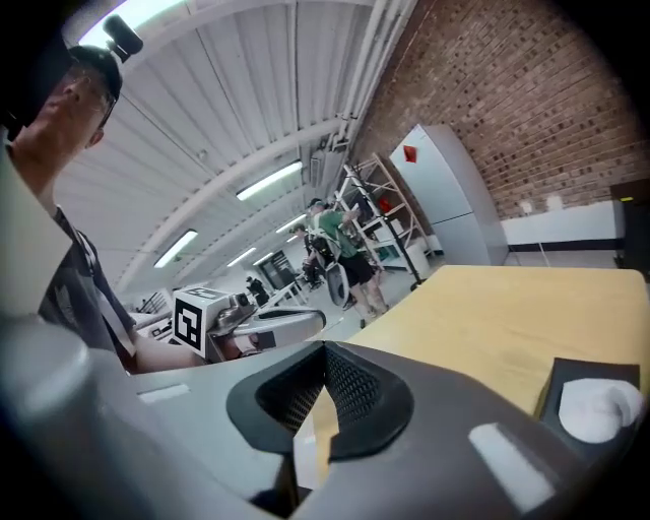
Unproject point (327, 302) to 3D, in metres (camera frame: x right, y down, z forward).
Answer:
(0.053, 0.865, 3.526)

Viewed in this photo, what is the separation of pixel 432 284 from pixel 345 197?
11.271 feet

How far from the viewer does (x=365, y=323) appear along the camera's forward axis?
183.0 cm

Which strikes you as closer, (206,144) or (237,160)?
(206,144)

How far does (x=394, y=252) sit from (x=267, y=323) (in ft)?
9.985

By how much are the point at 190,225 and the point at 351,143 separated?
11.352 ft

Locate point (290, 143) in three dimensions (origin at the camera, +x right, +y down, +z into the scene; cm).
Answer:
(-52.2, -185.3, 196.8)

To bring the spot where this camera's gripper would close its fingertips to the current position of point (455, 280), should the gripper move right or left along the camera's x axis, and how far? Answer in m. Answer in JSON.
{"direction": "right", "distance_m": 0.401}

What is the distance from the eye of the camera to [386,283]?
2.567 m

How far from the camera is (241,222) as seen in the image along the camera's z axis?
12.189 feet

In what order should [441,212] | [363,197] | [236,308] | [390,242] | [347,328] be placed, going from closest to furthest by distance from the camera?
[236,308] < [441,212] < [363,197] < [347,328] < [390,242]

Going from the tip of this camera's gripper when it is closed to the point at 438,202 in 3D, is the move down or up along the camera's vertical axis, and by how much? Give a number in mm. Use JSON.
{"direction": "up", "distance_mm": 628}

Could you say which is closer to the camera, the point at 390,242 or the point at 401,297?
the point at 401,297

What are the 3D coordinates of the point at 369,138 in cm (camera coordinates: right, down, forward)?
(71.4, -205.8, 204.5)

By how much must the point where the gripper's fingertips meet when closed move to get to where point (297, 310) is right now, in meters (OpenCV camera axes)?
(-0.030, 0.007, 0.090)

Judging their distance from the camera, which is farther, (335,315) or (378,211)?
(335,315)

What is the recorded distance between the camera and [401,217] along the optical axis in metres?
2.539

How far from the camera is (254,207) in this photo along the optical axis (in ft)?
11.329

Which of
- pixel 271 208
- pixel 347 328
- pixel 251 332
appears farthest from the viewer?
pixel 271 208

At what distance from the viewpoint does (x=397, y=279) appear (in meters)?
2.457

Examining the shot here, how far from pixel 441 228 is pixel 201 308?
178.6 centimetres

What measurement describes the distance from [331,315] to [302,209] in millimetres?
3689

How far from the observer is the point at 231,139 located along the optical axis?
1449 mm

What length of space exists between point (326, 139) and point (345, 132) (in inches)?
23.44

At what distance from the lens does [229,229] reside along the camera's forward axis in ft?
11.696

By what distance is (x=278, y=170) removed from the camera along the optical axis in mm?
2169

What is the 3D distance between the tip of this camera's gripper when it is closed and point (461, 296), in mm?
415
